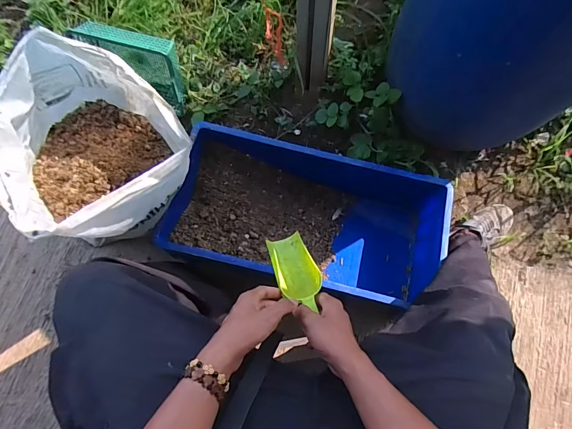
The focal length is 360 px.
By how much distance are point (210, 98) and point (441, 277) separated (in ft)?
2.807

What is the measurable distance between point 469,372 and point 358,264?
53.3cm

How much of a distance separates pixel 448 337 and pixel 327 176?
1.976ft

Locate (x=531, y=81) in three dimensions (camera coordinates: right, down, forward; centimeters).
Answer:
(50.8, -27.4, 73.0)

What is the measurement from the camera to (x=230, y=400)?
419mm

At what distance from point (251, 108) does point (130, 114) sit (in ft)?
1.350

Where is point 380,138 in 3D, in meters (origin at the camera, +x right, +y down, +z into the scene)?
(0.286, -0.228, 1.080)

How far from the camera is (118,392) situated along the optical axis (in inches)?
16.56

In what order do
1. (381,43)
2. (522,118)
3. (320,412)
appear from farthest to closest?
(381,43)
(522,118)
(320,412)

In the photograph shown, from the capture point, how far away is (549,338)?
961 millimetres

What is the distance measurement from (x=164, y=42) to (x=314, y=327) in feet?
3.061

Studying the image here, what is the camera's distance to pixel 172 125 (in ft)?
1.945

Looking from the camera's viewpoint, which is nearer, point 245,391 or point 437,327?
point 245,391

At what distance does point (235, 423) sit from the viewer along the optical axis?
40.1 cm

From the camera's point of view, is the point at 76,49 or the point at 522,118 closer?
the point at 76,49

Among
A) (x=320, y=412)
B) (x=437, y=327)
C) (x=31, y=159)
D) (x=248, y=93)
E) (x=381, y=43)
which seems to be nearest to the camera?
(x=320, y=412)

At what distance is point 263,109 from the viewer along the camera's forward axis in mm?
1143

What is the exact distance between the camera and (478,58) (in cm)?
68.2

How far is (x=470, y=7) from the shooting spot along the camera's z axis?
0.647 m

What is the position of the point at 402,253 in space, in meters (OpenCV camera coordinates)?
(0.335, 0.111, 1.024)

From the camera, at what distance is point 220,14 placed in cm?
118.1

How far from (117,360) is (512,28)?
81.3 cm

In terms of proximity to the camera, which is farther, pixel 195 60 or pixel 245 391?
pixel 195 60
